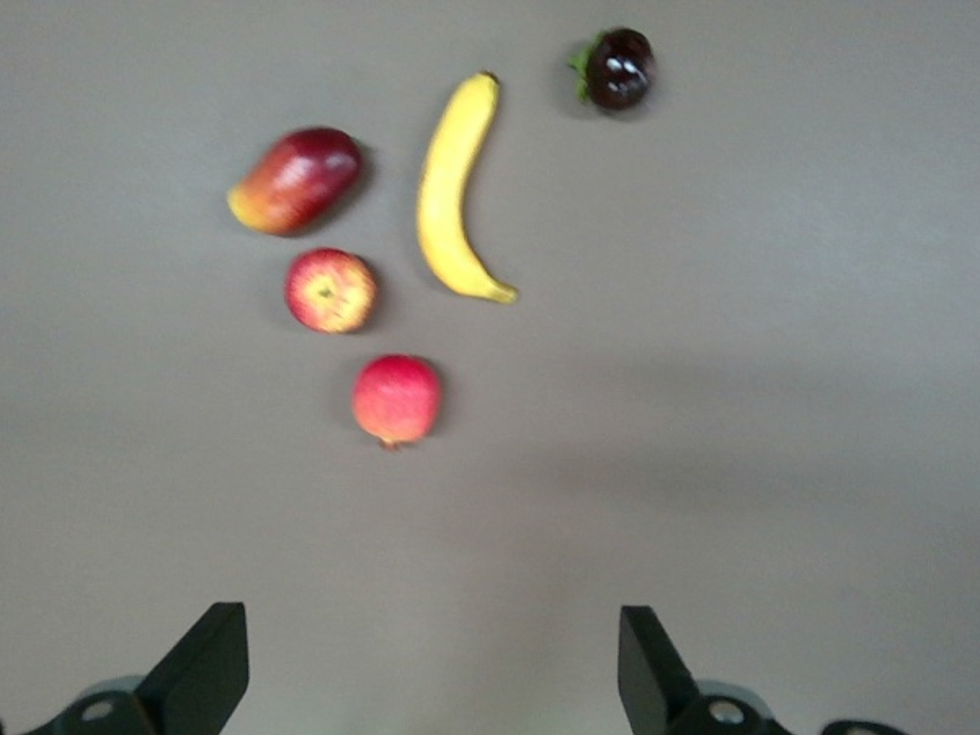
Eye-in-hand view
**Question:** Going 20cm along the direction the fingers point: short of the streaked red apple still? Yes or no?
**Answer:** Yes

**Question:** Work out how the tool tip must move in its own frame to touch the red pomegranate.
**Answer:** 5.4cm to the left, 2.9cm up and 38.2cm forward in the gripper frame.

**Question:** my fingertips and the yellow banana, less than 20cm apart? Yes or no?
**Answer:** No

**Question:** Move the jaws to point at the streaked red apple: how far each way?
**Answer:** Translate 11.0cm to the left and 12.1cm up.

